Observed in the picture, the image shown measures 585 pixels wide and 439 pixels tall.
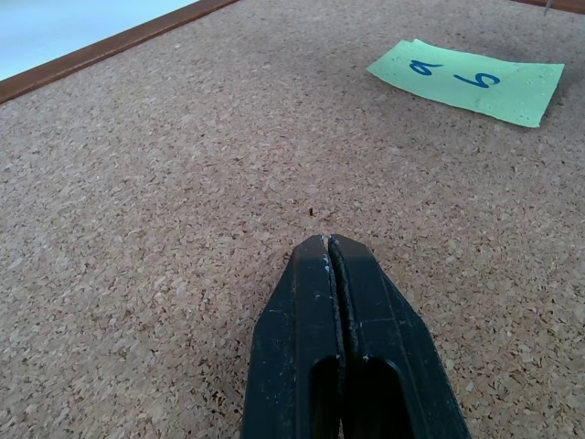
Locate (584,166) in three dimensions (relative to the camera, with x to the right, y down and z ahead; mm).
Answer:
(109, -21, 133)

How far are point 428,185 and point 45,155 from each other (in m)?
0.15

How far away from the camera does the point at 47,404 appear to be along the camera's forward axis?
0.283ft

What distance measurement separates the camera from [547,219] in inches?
4.63

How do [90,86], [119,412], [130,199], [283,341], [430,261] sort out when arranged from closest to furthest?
[283,341] → [119,412] → [430,261] → [130,199] → [90,86]

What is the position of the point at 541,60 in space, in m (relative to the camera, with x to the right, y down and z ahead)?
(0.129, -0.084, 0.184)

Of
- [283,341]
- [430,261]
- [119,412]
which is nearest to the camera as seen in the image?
[283,341]

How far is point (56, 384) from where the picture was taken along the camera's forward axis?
89 millimetres

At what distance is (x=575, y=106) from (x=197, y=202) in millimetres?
168

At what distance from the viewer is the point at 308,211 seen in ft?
0.40

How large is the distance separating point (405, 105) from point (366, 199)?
0.205 ft

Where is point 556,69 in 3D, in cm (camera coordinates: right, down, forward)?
(13.1, -7.7, 17.7)

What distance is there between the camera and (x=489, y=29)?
208 millimetres

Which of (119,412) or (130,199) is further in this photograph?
(130,199)

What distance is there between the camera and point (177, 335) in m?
0.10

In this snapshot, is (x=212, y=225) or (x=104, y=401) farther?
(x=212, y=225)

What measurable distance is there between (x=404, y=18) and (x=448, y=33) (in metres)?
0.03

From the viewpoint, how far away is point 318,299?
0.07m

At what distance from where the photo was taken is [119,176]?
137 millimetres

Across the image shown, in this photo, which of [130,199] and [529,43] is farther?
[529,43]

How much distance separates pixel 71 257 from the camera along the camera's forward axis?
0.373 feet

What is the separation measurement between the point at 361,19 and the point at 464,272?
182 mm

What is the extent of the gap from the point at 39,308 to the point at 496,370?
0.12m
